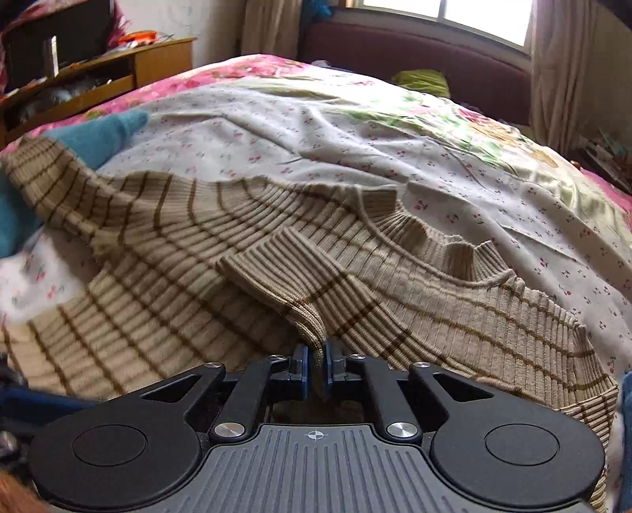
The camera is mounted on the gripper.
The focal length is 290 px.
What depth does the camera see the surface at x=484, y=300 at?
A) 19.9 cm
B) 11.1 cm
A) 19.9 cm
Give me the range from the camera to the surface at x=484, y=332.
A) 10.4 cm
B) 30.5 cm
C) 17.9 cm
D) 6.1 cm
C) 17.9 cm
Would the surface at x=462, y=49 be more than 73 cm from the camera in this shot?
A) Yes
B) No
A) Yes
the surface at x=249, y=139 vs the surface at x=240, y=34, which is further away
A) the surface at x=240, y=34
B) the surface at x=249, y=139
A) the surface at x=240, y=34
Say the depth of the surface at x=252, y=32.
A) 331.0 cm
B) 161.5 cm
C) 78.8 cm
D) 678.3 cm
B) 161.5 cm
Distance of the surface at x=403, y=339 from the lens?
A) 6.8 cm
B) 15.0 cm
B) 15.0 cm
